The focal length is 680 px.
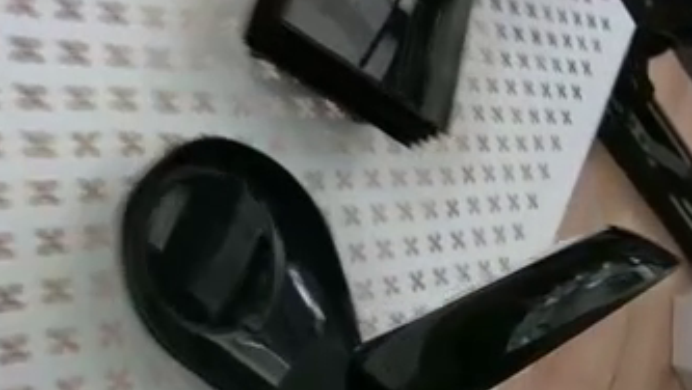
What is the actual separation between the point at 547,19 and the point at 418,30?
10.6cm

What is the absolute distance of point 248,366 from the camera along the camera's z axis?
0.512ft

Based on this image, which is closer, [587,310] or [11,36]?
[587,310]

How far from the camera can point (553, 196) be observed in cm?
27.5

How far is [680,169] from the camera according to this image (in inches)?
23.92

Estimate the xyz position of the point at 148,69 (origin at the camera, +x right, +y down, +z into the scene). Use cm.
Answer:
(-5.1, -3.2, 17.3)

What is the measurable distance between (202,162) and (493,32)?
14.8cm

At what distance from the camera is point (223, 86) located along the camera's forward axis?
186mm

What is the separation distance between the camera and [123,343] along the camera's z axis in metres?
0.15

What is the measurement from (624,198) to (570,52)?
35.0 centimetres

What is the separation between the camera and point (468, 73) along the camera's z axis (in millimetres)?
256

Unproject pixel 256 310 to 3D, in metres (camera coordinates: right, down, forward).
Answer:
(-0.022, 0.028, 0.159)

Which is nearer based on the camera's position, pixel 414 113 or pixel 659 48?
pixel 414 113

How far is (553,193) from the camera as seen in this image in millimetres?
275

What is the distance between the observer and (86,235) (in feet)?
0.50

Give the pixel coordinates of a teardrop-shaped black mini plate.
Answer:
(227, 264)

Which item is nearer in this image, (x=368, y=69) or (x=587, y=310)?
(x=587, y=310)

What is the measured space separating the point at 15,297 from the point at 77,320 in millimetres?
15
